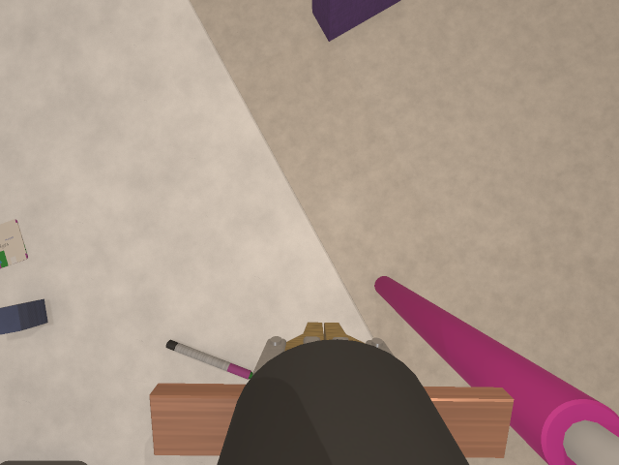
What's the z-distance of the pen from the camera in inches? No need to be exact. 13 in
For a student exercise: find the displacement, in the gripper frame, from the fingertips to pixel (62, 401). (Unit: inches) No need to be exact. 12 in left, 8 in down, 7 in forward
What is the lateral distance, with direction, from the gripper tips to pixel (550, 394) in inches? No need to be exact. 11 in right
